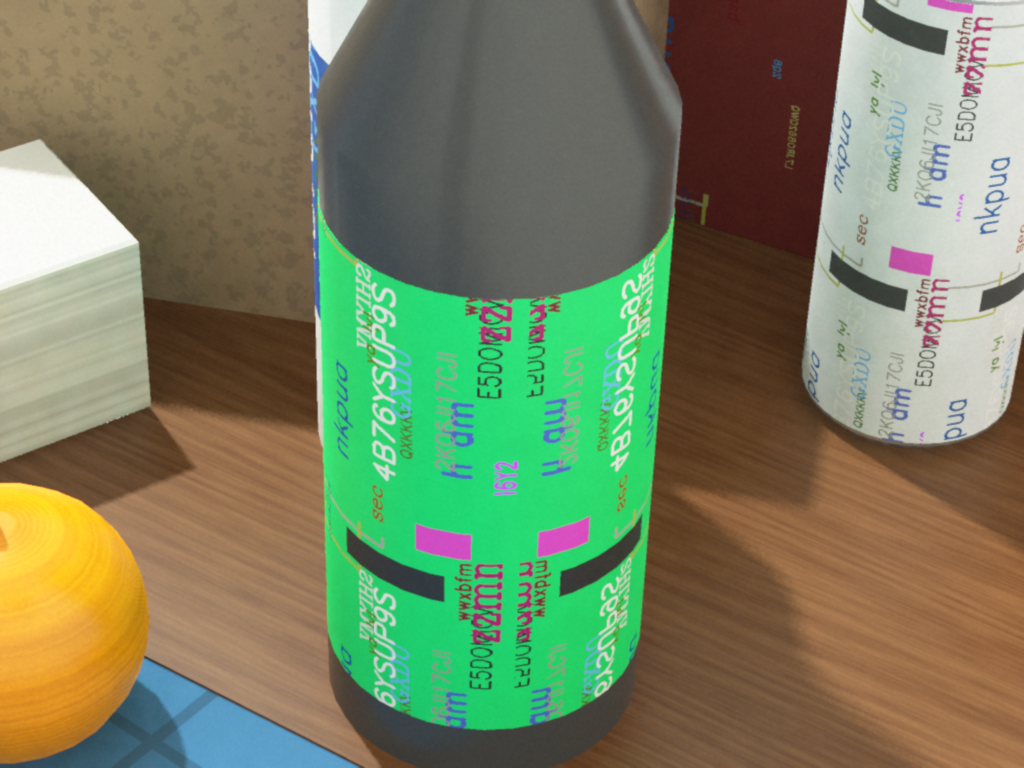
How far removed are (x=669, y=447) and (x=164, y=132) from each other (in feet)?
0.490

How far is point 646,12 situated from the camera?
0.634 meters

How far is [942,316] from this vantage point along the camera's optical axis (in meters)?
0.614

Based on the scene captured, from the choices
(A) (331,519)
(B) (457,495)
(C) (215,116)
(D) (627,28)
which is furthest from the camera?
(C) (215,116)

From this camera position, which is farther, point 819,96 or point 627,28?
point 819,96

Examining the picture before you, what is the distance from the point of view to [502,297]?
475 mm

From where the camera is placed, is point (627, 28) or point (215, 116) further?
point (215, 116)

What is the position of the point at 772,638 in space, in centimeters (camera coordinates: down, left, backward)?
(5.8, -6.0, -59.1)

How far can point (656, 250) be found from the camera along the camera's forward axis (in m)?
0.490

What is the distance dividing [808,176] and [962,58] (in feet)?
0.406

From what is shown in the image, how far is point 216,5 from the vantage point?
2.048 ft

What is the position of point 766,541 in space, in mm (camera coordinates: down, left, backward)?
(38, -61, -617)

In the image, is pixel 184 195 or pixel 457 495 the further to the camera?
pixel 184 195

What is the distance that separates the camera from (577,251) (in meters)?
0.472

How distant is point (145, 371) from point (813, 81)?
188mm

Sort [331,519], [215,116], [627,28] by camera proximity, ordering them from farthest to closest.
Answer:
[215,116] → [331,519] → [627,28]

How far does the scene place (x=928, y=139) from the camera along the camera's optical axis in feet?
1.919

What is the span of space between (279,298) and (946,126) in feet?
0.616

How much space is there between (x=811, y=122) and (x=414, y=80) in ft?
0.789

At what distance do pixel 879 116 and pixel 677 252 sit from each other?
127 mm

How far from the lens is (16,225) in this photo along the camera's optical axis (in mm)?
619

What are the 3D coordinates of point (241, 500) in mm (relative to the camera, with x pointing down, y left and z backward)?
(28, 65, -623)

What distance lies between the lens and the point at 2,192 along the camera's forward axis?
0.630 metres
